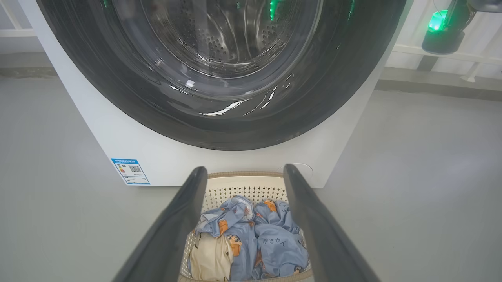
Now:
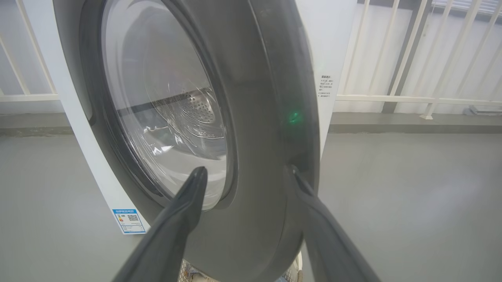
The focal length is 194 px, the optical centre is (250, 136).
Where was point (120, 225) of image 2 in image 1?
[121, 175]
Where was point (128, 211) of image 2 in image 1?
[128, 161]
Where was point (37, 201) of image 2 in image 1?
[38, 145]
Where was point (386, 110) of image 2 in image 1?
[422, 67]
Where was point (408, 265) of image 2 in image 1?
[434, 239]
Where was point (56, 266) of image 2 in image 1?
[58, 214]
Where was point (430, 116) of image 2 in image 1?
[473, 79]
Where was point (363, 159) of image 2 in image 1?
[392, 120]
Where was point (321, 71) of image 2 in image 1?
out of view
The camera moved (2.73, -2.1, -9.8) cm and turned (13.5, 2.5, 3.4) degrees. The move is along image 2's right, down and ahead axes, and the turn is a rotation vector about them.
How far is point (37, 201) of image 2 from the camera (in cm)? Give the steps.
In image 1: (38, 145)
Lens distortion: too large to triangulate
Estimated depth ≈ 68.4 cm
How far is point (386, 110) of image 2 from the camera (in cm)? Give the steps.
In image 1: (422, 67)
Lens distortion: too large to triangulate
Estimated depth ≈ 149.2 cm
